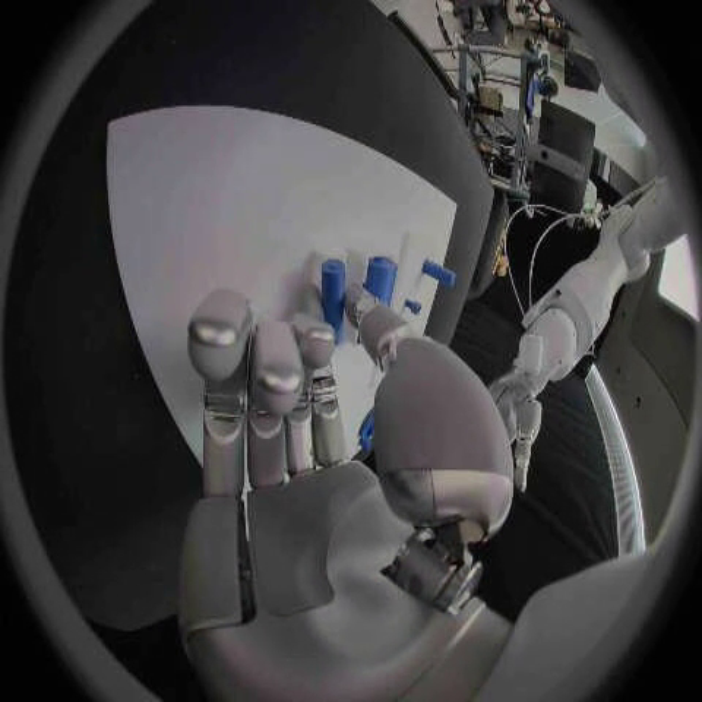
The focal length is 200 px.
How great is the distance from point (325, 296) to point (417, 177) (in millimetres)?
145

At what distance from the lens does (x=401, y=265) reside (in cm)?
20.1

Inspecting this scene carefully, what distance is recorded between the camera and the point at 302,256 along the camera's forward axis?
118mm

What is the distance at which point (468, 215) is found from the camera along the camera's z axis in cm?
32.0

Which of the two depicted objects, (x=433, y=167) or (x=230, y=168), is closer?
(x=230, y=168)

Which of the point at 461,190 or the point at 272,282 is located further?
the point at 461,190

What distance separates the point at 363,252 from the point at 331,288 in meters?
0.05

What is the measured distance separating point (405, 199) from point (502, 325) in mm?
2503

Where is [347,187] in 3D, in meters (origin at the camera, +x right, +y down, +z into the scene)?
(0.001, -0.090, 0.118)

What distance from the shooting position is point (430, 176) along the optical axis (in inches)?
7.12

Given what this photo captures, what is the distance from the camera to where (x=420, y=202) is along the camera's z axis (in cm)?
18.1

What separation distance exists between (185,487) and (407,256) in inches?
11.12

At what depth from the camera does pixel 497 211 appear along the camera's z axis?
2.972 feet

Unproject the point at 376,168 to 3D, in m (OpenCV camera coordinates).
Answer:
(0.024, -0.113, 0.127)

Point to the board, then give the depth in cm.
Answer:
[205,204], 6.8 cm

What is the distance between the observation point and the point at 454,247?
1.059ft

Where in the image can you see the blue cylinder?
(332, 290)

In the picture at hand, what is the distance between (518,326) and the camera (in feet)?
6.31

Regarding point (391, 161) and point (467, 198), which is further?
point (467, 198)
